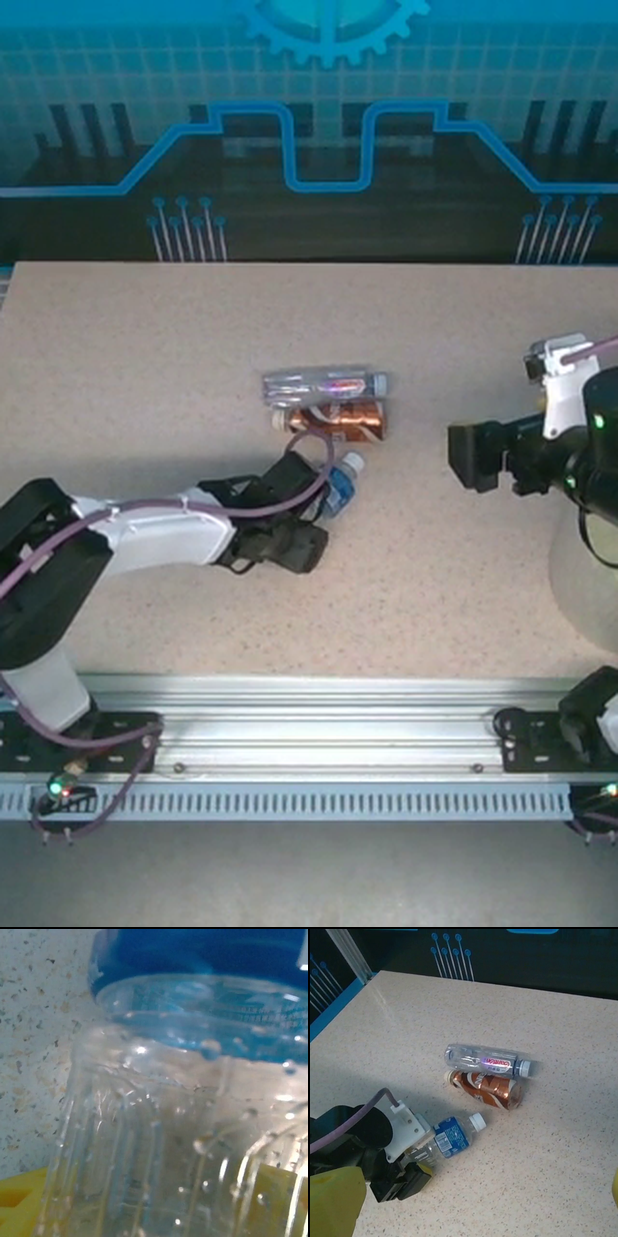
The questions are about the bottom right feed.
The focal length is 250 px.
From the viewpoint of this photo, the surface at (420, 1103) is 54.3 centimeters away.
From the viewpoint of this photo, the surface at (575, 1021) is 56.9 centimeters away.
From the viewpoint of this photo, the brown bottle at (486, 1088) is 45.4 centimeters away.
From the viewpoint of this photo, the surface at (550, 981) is 62.9 centimeters away.
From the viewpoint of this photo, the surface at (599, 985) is 57.7 centimeters away.
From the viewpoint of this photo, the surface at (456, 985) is 74.6 centimeters away.
